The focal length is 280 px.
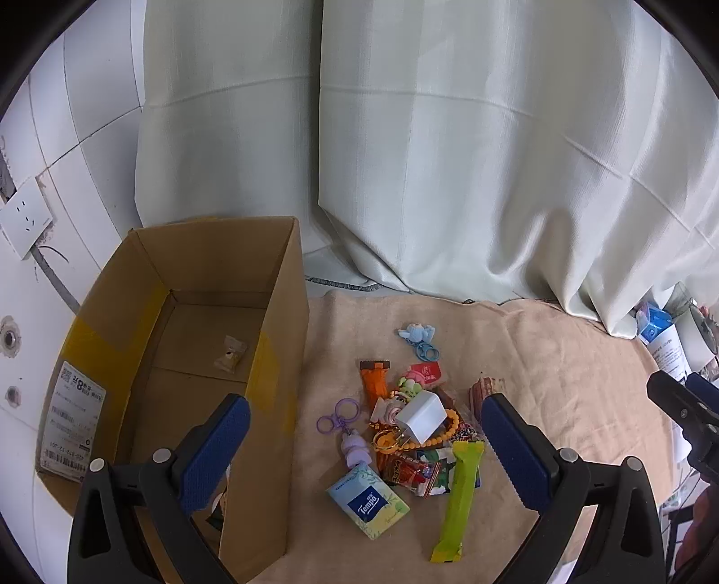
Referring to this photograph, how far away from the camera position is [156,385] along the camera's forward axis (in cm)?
29.8

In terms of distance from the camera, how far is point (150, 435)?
25.5 cm

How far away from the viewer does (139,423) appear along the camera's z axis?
0.857 ft

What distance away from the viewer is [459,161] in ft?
0.991

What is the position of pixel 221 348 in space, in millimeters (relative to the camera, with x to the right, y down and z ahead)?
(-192, 63, 344)

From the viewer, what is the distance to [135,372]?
0.906 ft

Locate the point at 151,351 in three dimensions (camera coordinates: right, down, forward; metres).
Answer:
(-0.304, 0.071, 0.314)

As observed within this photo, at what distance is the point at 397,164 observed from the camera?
0.931ft

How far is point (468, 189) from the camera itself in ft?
1.103

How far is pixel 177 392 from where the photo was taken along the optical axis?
0.980 ft

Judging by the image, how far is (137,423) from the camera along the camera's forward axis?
26.0cm

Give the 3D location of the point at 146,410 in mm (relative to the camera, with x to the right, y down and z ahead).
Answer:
(-295, 148, 274)
